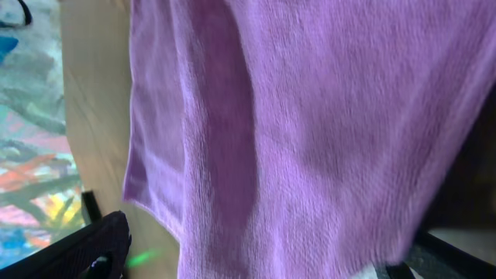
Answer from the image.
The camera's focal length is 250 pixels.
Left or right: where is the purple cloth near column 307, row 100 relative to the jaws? right
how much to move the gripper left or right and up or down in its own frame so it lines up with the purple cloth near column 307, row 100 right 2.7 centimeters and up 4.0 centimeters
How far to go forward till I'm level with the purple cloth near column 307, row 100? 3.7 centimeters
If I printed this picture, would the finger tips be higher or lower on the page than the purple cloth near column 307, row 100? lower
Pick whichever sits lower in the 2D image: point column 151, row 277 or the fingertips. point column 151, row 277
